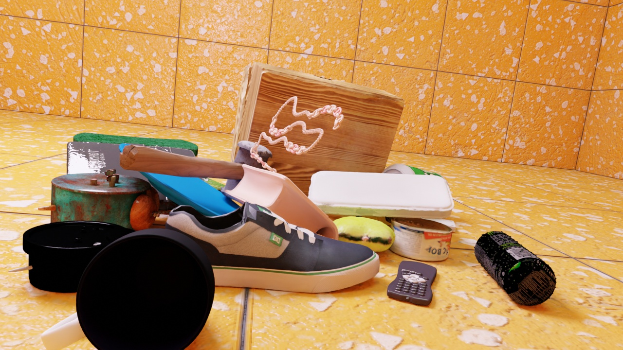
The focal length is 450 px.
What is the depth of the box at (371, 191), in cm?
69.9
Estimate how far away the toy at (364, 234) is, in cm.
61.8
